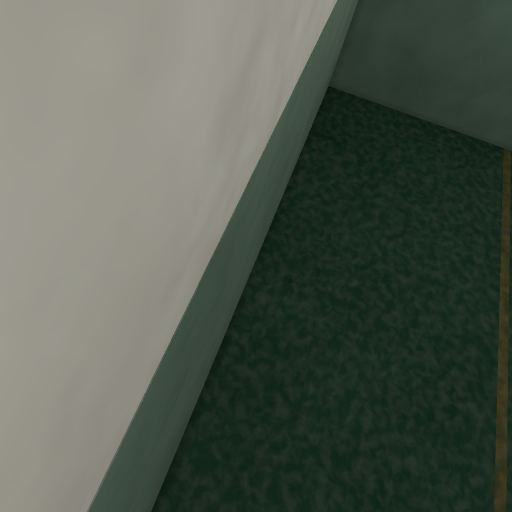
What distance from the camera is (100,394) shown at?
0.892ft

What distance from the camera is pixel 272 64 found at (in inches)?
16.80

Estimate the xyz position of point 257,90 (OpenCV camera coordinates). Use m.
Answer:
(0.002, -0.193, 0.401)

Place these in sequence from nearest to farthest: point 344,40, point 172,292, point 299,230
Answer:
1. point 172,292
2. point 299,230
3. point 344,40

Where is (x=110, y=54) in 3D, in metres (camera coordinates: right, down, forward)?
(-0.058, -0.080, 0.136)

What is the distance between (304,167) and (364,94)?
813mm

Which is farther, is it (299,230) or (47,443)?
(299,230)

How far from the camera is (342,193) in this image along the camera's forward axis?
2.012 meters

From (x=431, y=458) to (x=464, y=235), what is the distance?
3.942 ft

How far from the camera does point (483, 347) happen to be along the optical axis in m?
1.690

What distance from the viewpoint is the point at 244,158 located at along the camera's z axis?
479 millimetres

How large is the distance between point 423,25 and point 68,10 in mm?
2405

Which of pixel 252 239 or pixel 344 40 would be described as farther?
pixel 344 40

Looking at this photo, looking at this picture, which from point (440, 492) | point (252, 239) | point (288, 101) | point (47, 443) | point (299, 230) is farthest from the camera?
point (299, 230)

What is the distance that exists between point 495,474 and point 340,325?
0.861 metres

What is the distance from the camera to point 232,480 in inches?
52.10

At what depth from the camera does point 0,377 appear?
14.5 centimetres

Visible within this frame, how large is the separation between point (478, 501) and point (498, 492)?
10.2 cm

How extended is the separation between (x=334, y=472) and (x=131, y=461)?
115.6 cm

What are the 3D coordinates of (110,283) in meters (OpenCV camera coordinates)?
(-0.090, 0.017, 0.214)

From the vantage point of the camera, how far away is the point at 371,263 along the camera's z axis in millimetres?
1825

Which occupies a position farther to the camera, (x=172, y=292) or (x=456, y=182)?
(x=456, y=182)

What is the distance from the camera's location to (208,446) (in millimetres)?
1364
